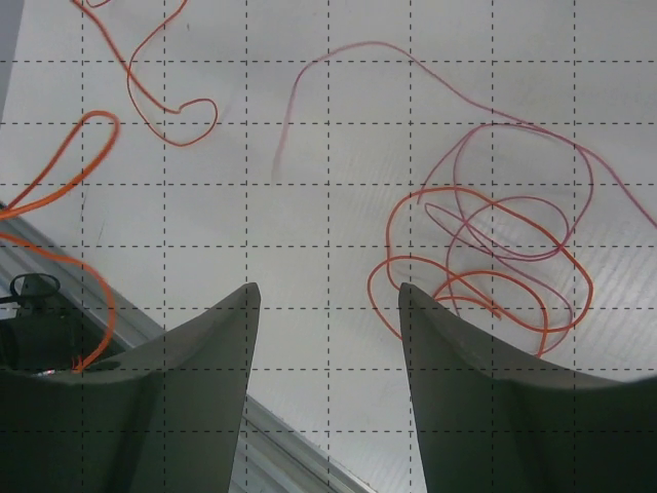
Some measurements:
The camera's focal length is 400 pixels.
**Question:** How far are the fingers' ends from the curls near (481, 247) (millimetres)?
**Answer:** 143 mm

